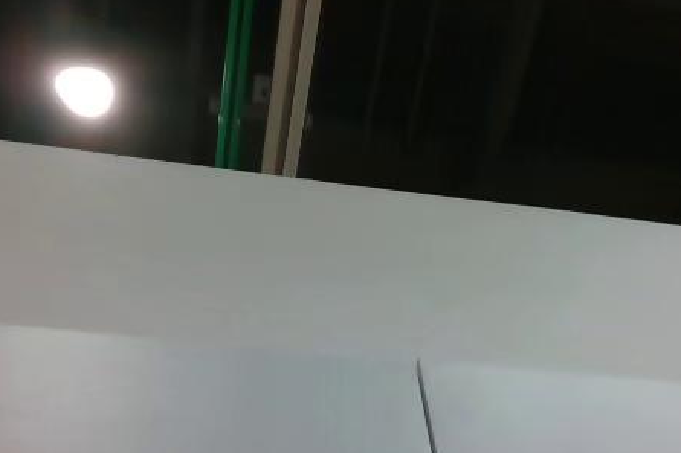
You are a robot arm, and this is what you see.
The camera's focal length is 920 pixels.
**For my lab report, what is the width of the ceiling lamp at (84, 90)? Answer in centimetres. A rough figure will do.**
15

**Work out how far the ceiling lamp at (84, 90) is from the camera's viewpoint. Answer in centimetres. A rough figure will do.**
232

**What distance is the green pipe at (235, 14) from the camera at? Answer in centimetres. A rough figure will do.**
225

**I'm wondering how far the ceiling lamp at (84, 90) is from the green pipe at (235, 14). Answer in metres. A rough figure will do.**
0.43

